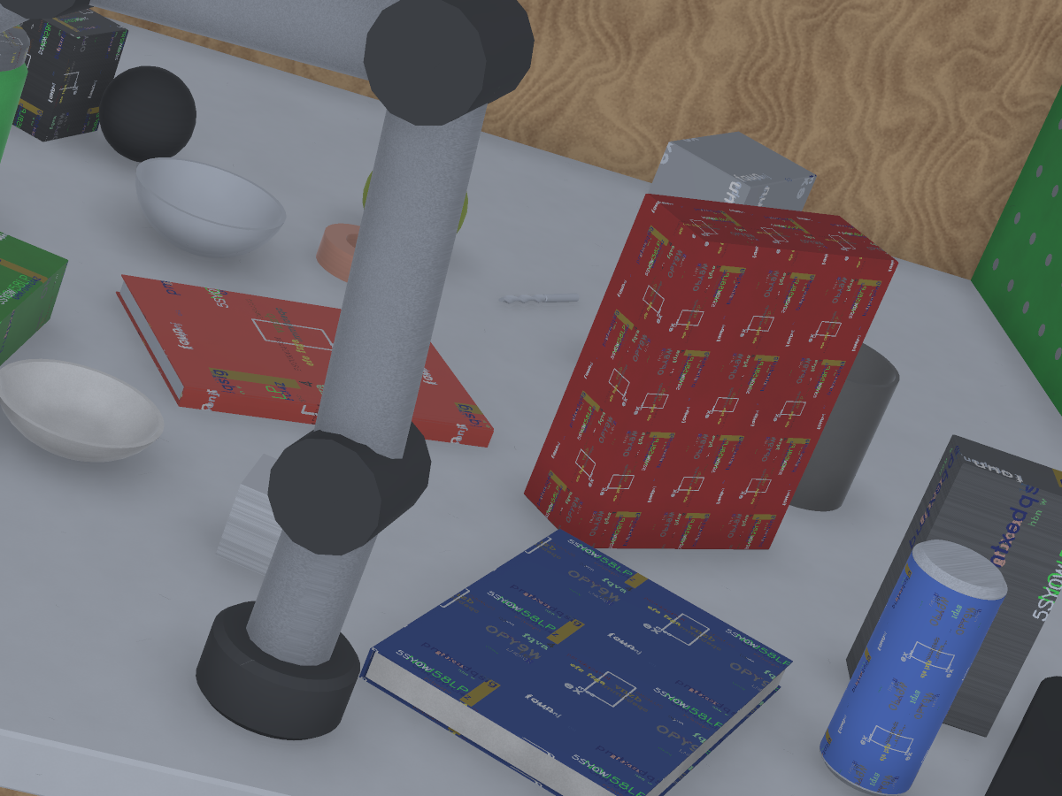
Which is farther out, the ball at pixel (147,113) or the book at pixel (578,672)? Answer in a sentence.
Of the ball at pixel (147,113) and the book at pixel (578,672), the one farther from the camera is the ball.

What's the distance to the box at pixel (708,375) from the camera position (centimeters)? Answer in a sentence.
The camera is separated from the box at pixel (708,375) by 154 cm.

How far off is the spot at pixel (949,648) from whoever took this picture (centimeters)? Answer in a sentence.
The distance between the camera and the spot at pixel (949,648) comes out to 138 cm.

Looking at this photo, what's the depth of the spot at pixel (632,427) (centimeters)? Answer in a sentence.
The z-distance from the camera to the spot at pixel (632,427) is 153 cm.

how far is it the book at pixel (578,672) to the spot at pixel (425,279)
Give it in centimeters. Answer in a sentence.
From the book at pixel (578,672) to the spot at pixel (425,279) it is 29 cm.

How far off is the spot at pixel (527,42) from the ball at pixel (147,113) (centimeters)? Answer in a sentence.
In the real scene, the ball at pixel (147,113) and the spot at pixel (527,42) are separated by 69 cm, point to point.

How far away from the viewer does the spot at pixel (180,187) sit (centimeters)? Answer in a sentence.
From the look of it, the spot at pixel (180,187) is 178 cm from the camera.

